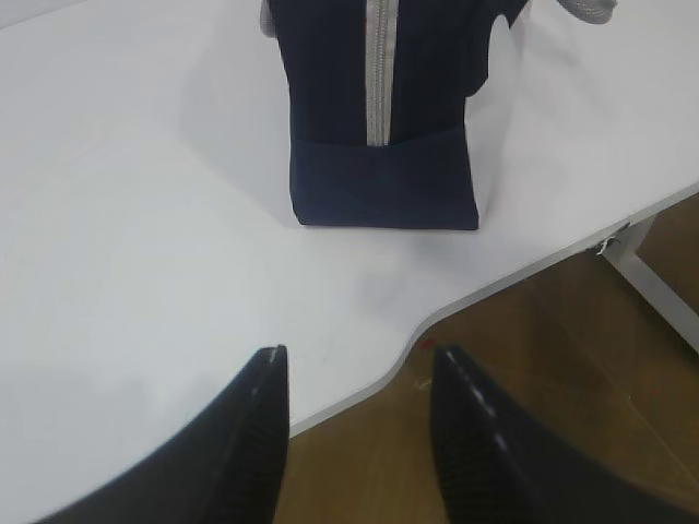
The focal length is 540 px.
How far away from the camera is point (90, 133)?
46.0cm

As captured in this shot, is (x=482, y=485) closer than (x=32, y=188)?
Yes

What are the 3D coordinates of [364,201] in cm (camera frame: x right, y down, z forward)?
(1.0, -2.8, 35.1)

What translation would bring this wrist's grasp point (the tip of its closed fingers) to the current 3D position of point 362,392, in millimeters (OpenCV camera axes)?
(5, 50, 177)

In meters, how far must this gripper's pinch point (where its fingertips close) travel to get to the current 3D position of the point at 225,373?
0.214

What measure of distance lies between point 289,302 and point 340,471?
701mm

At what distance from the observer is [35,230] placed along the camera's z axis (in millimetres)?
401

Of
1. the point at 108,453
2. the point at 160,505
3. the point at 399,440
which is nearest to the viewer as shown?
the point at 160,505

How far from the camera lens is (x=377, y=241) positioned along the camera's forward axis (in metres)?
0.361

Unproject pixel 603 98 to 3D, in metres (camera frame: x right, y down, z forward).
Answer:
(0.200, -0.114, 0.426)

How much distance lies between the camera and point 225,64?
19.61 inches

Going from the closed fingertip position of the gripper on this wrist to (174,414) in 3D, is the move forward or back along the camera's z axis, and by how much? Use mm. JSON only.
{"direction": "forward", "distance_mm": 183}

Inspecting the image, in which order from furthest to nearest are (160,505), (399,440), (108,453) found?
1. (399,440)
2. (108,453)
3. (160,505)

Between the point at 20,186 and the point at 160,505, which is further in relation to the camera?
the point at 20,186

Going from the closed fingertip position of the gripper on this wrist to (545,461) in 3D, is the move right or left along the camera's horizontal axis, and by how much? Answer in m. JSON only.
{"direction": "right", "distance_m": 0.025}

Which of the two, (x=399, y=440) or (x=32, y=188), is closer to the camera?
(x=32, y=188)

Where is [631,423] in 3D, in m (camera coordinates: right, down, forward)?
(0.537, 0.340, 1.031)

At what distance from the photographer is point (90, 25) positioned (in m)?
0.566

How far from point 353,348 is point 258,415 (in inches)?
9.05

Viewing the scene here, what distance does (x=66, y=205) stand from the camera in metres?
0.413

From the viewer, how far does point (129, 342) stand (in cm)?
33.5

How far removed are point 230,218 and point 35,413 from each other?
16.8 cm

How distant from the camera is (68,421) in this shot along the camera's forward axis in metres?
0.309

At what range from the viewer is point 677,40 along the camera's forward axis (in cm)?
46.0

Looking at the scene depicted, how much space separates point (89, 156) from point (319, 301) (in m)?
0.246

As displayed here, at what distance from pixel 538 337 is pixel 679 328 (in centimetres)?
29.4

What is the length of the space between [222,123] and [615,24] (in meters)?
0.355
